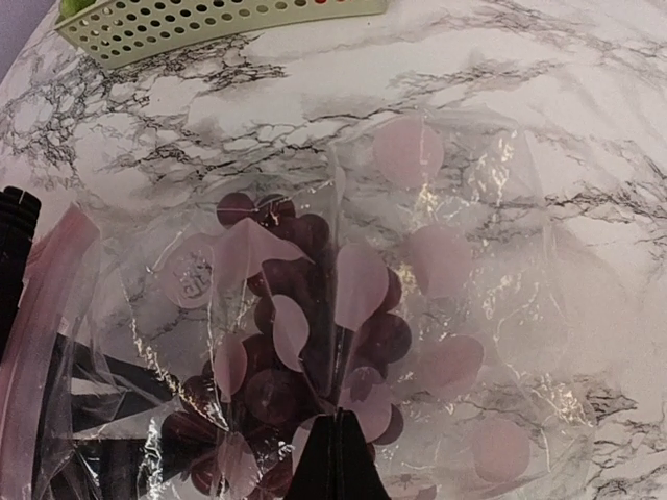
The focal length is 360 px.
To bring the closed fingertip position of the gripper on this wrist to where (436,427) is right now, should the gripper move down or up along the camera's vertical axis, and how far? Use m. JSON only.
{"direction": "down", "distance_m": 0.036}

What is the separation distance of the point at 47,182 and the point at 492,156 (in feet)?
1.209

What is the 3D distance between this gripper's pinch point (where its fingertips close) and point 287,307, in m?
0.054

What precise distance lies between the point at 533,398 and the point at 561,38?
0.251 m

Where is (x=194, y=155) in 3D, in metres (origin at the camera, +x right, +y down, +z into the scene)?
(-0.090, -0.063, 0.230)

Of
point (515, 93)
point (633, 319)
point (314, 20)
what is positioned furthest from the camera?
point (314, 20)

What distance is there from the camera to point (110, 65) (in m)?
0.274

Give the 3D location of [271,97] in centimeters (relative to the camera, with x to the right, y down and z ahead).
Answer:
(-3.7, -10.2, 22.9)

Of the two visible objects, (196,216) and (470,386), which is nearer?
(470,386)

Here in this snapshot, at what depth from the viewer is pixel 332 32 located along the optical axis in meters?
0.235

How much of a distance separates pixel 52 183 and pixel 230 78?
19.6 cm

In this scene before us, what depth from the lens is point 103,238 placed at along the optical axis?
0.230 meters

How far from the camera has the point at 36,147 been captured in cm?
28.8

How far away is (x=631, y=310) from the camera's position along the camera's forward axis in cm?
14.9

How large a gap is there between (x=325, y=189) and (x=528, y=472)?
0.195 m

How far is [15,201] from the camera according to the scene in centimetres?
6.8

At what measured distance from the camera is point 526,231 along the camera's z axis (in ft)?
0.572

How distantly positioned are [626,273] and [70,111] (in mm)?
479

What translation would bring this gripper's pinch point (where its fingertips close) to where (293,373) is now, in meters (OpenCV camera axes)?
(-0.014, -0.004, 0.034)

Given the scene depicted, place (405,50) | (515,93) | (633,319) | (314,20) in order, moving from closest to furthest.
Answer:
(633,319), (515,93), (405,50), (314,20)

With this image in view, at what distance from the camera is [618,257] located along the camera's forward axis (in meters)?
0.158

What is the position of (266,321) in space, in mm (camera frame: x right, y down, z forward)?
(-23, 29, 137)

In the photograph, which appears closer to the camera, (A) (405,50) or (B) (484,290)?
(B) (484,290)

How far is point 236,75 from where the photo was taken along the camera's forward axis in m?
0.242

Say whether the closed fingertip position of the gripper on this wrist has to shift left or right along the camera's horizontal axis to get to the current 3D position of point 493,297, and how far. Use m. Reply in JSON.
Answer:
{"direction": "right", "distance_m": 0.084}

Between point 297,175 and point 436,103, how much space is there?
97 mm

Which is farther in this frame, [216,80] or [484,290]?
[216,80]
